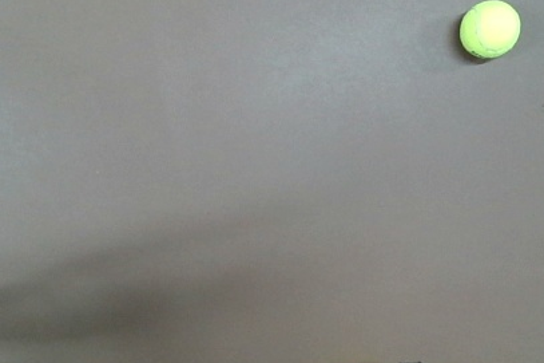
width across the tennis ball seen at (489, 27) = 6.4 centimeters
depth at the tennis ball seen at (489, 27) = 58.2 centimeters
